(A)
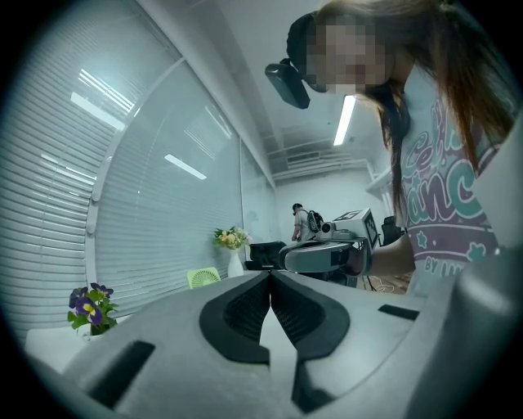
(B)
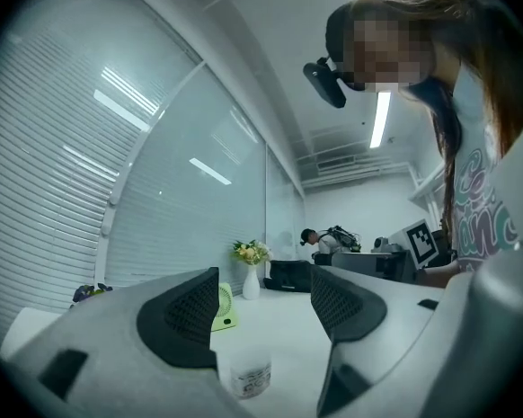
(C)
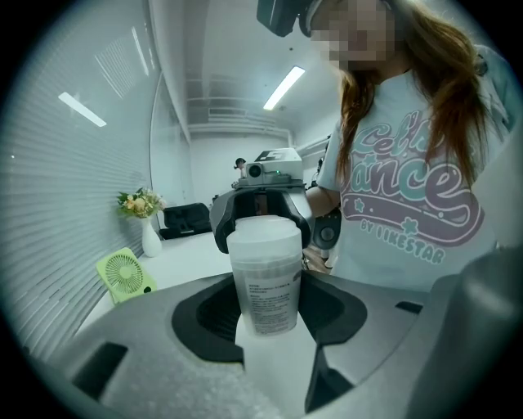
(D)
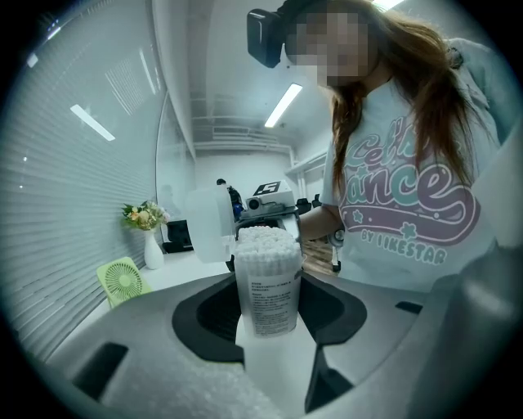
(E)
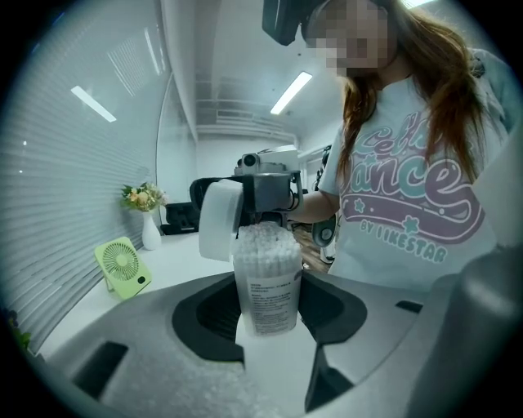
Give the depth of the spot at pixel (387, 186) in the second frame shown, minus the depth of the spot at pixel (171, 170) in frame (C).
1.36 metres
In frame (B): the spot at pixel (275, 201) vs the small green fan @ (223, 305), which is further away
the spot at pixel (275, 201)
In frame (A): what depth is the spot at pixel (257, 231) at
1.56 metres
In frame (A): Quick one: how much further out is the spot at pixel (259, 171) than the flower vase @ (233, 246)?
1.50 metres
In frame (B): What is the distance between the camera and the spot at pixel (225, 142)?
0.90 metres
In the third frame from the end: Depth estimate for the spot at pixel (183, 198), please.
1.73 metres
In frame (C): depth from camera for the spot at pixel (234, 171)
3.19 metres
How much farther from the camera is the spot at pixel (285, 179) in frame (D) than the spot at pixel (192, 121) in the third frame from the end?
1.56 metres
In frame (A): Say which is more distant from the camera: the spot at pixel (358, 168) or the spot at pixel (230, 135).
the spot at pixel (358, 168)
